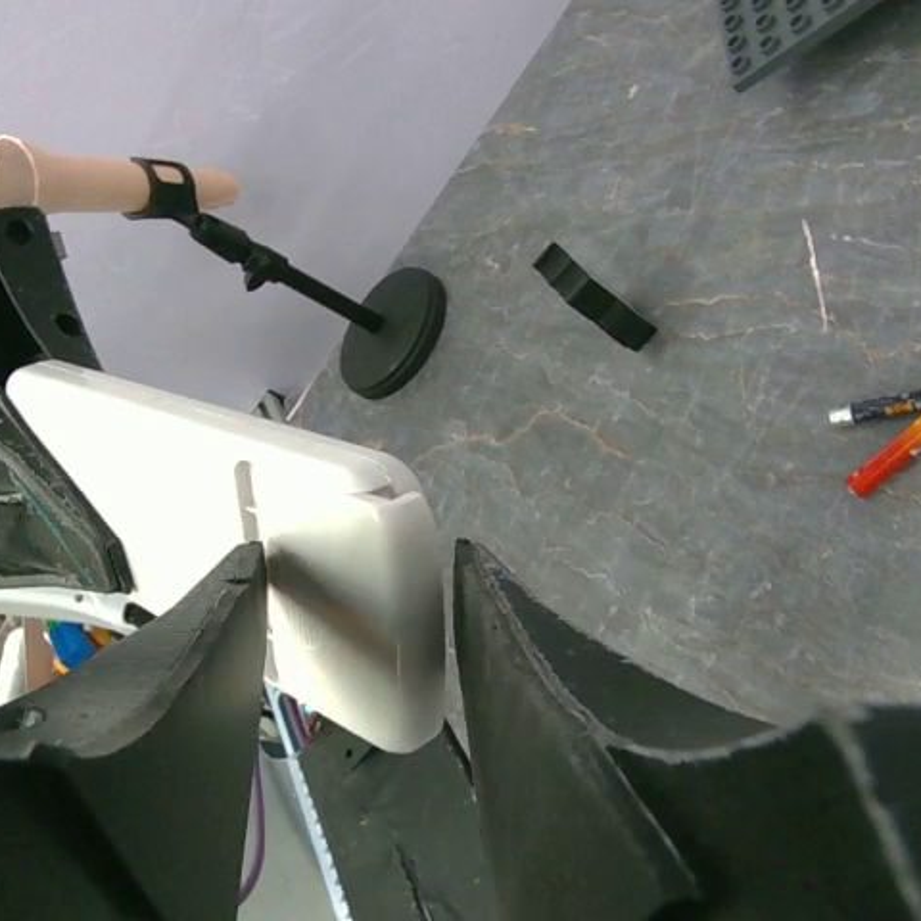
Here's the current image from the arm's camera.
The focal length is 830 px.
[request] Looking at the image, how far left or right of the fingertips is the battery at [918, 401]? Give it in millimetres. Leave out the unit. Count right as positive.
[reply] 230
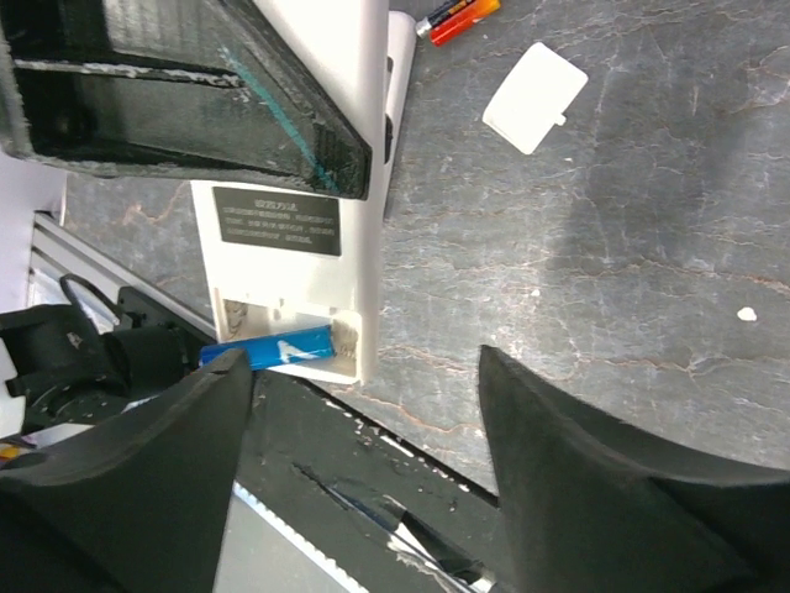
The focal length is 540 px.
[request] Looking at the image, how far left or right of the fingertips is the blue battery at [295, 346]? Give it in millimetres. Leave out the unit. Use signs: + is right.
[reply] -21
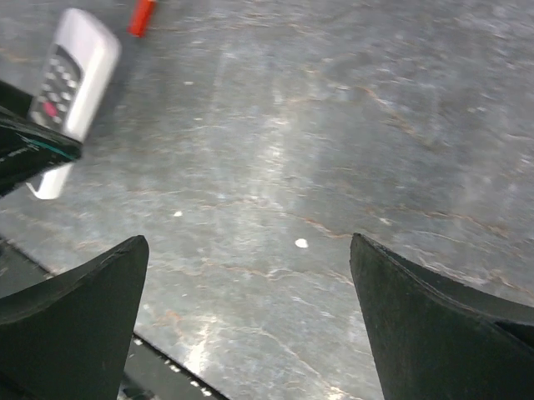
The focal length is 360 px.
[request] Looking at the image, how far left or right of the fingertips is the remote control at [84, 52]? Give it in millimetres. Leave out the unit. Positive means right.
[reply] -104
